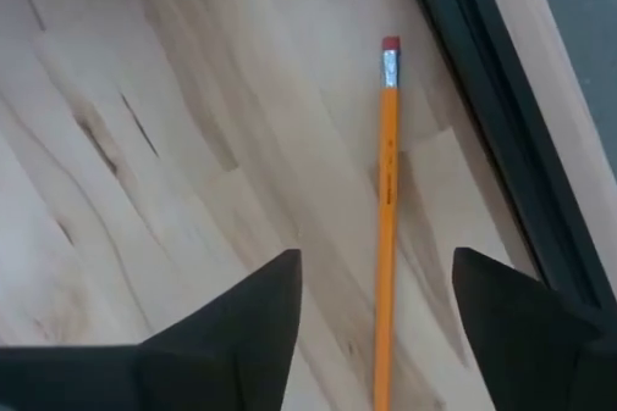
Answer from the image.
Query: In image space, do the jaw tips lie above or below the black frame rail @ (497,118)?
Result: below
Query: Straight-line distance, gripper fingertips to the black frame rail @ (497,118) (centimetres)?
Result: 8 cm
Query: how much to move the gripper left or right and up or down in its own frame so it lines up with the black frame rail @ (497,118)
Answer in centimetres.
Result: 5 cm right and 3 cm up
